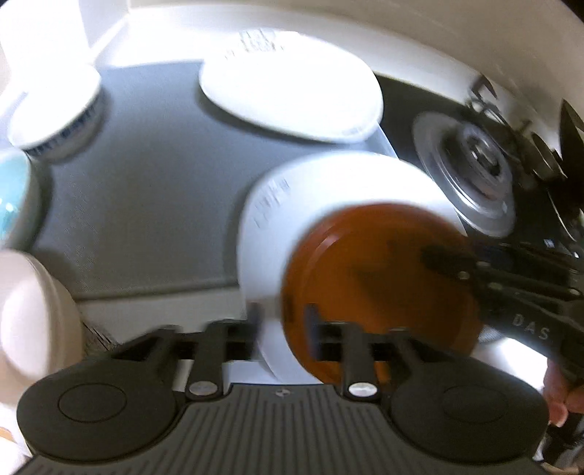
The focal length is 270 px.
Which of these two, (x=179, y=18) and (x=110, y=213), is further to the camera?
(x=179, y=18)

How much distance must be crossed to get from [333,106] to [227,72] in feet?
0.375

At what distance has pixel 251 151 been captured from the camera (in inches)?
10.28

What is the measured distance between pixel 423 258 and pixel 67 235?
304 millimetres

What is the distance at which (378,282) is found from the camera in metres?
0.176

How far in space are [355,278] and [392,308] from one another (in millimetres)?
34

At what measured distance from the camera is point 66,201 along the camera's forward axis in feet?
0.691

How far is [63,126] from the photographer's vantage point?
0.605ft

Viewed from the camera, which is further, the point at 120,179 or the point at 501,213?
the point at 501,213

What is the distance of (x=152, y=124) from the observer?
10.04 inches

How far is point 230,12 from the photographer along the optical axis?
1.026 feet

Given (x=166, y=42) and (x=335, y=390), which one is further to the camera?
(x=166, y=42)

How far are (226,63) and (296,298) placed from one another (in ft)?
0.800

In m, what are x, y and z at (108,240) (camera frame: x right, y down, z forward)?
(-0.153, -0.001, 0.203)

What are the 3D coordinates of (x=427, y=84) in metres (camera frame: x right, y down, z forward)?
(0.261, -0.289, 0.401)

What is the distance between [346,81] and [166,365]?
0.305 m

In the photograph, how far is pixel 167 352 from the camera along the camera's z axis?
0.074 m

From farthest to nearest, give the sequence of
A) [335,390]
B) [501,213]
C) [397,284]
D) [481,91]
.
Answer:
1. [481,91]
2. [501,213]
3. [397,284]
4. [335,390]

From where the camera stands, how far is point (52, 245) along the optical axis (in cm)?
19.4

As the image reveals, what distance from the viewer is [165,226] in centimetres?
21.7

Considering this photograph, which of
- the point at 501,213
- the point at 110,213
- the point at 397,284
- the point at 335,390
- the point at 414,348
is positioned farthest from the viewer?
the point at 501,213

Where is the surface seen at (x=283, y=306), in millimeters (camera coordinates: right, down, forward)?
(-2, 38, 158)

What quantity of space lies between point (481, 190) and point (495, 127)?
0.944 feet
